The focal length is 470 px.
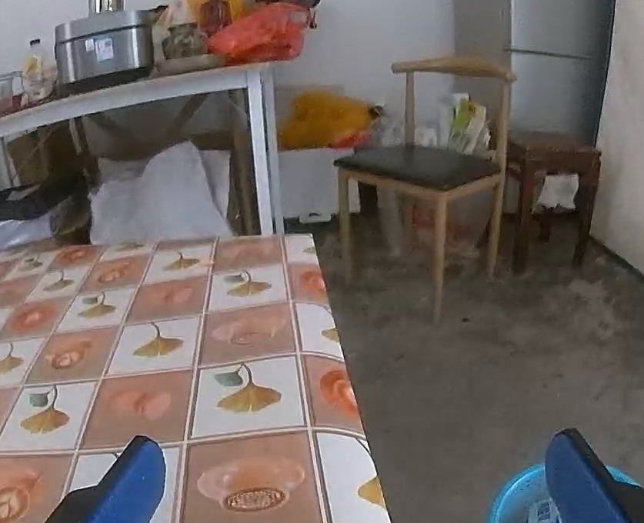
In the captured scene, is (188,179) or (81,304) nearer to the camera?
(81,304)

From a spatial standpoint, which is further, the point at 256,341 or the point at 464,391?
the point at 464,391

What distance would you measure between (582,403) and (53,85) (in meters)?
1.93

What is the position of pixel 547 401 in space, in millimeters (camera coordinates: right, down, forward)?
(518, 314, 968)

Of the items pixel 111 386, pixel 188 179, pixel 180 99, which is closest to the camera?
pixel 111 386

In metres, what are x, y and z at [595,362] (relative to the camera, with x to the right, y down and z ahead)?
(0.716, 0.252, 1.071)

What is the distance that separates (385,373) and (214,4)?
1273 millimetres

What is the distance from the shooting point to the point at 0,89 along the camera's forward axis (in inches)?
47.24

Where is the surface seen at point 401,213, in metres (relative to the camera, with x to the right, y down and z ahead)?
(0.279, -0.173, 1.663)

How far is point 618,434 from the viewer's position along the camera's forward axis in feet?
2.75

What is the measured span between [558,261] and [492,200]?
0.43 metres

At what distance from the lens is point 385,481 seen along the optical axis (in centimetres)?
82.1

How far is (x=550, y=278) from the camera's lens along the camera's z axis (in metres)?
1.50

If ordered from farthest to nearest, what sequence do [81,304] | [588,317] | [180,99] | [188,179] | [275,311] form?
[180,99] > [188,179] > [588,317] > [81,304] > [275,311]

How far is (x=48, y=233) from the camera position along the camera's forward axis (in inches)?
51.06

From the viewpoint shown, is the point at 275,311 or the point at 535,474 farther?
the point at 535,474

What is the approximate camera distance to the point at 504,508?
1.789 ft

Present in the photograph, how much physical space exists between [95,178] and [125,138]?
1.473ft

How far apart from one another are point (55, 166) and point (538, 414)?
2042 millimetres

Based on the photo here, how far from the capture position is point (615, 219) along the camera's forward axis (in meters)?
1.58

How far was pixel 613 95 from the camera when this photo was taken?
154.2cm

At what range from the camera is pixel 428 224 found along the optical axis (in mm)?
1684

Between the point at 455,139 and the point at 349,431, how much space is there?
189.3 cm
